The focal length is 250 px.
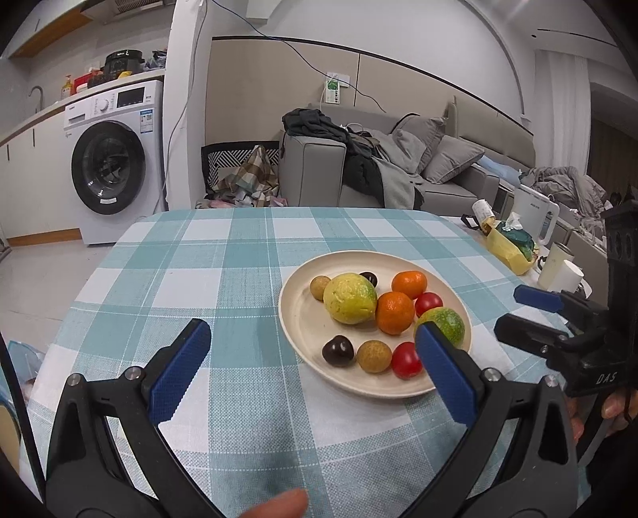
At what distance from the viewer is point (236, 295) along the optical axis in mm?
297

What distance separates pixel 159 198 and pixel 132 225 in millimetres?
923

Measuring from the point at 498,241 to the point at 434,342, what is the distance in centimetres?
76.7

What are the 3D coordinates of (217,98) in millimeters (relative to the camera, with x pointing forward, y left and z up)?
(1393, 673, 1070)

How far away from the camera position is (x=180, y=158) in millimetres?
1074

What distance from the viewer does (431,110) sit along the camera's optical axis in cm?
178.4

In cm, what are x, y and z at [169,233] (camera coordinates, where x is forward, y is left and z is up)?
(41.3, 27.6, 3.2)

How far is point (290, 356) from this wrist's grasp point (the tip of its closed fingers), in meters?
0.124

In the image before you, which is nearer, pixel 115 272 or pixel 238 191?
pixel 115 272

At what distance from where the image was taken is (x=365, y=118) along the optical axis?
1634 millimetres

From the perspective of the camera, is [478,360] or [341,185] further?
[341,185]

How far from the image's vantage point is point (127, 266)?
311mm

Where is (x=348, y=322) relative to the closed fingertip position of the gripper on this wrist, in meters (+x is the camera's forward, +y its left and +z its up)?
(0.121, -0.038, -0.041)

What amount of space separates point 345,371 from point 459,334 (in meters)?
0.118

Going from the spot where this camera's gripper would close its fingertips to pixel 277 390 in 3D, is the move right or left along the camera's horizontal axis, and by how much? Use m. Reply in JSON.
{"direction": "left", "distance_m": 0.032}

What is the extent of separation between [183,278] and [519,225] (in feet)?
3.290

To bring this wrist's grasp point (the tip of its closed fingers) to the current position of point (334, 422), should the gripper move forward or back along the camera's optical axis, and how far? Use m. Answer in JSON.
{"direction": "forward", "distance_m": 0.040}

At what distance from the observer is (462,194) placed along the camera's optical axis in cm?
142.8

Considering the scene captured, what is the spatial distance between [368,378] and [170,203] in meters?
1.336

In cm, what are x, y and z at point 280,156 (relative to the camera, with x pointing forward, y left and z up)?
(156.7, 22.0, 63.4)

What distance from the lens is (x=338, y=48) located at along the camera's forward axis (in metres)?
1.367

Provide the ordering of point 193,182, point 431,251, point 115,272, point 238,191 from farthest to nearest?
1. point 238,191
2. point 193,182
3. point 431,251
4. point 115,272

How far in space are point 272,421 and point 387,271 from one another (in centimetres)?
25.9

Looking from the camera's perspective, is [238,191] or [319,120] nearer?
[319,120]

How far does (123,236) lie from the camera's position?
38.3 cm

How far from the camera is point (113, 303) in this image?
9.54 inches

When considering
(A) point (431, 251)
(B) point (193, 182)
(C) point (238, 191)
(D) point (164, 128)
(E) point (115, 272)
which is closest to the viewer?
(E) point (115, 272)
